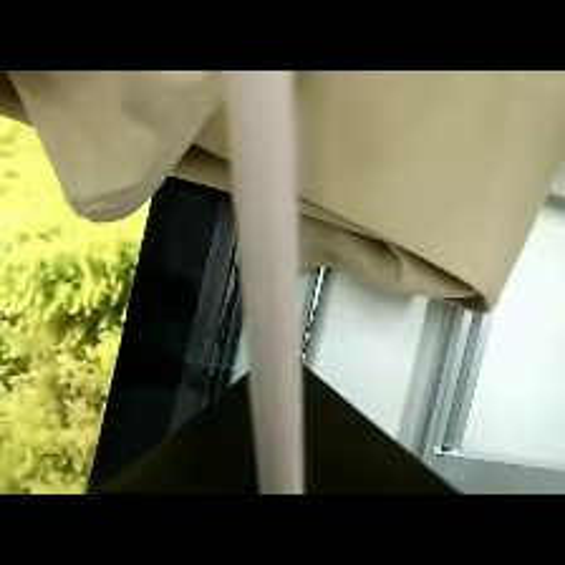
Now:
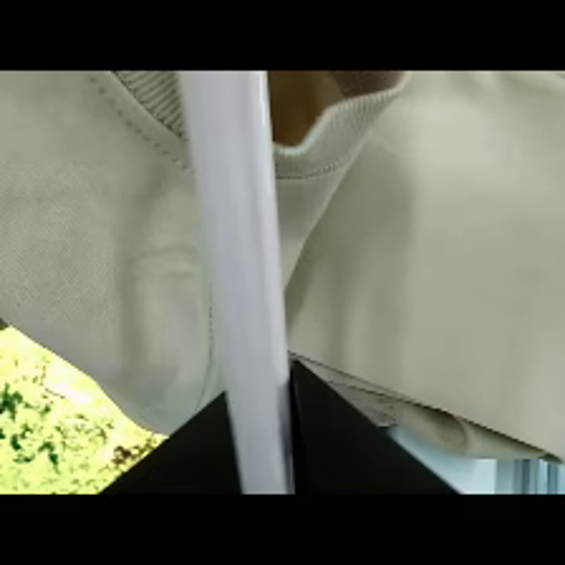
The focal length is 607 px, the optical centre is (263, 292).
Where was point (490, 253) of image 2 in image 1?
[454, 92]
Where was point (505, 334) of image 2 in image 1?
[454, 175]
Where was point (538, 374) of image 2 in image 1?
[479, 217]
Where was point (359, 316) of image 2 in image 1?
[314, 137]
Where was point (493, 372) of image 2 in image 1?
[436, 209]
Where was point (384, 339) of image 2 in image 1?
[336, 163]
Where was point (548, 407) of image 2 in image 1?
[483, 249]
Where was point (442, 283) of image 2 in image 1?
[401, 116]
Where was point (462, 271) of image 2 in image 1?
[423, 106]
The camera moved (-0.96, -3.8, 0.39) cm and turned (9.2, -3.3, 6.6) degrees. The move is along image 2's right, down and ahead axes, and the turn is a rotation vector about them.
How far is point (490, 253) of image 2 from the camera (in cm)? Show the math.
Match in image 1: (454, 92)
Lens distortion: small
With the camera's turn undone = (454, 92) rotated by (-9.2, 3.3, -6.6) degrees = (466, 171)
Shift in y = 171 - 253 = -82 px
Pixels from centre = 171 - 292 = -121 px
Depth = (focal length * move down - pixels from centre * move ahead) / shift = (607 * (-3.8) - (-121) * 0.39) / (-82) = (-2306.6 - (-47.19)) / (-82) = -2259.41 / (-82) = 27.6 cm
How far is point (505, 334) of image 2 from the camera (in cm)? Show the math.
Match in image 1: (454, 175)
Lens distortion: small
With the camera's turn undone = (454, 175) rotated by (-9.2, 3.3, -6.6) degrees = (480, 249)
Shift in y = 249 - 334 = -85 px
Pixels from centre = 249 - 292 = -43 px
Depth = (focal length * move down - pixels from centre * move ahead) / shift = (607 * (-3.8) - (-43) * 0.39) / (-85) = (-2306.6 - (-16.77)) / (-85) = -2289.83 / (-85) = 26.9 cm
